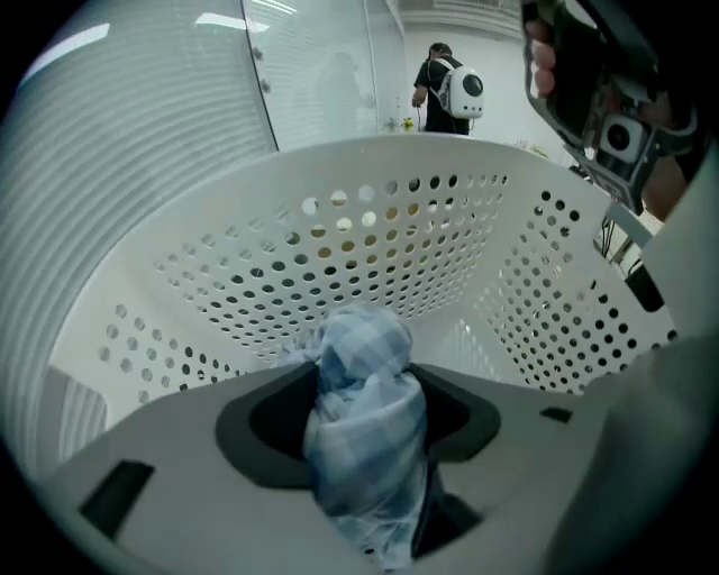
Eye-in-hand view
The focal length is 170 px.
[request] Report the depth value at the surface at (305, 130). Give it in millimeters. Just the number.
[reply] 400
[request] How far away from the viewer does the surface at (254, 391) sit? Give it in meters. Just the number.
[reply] 0.054
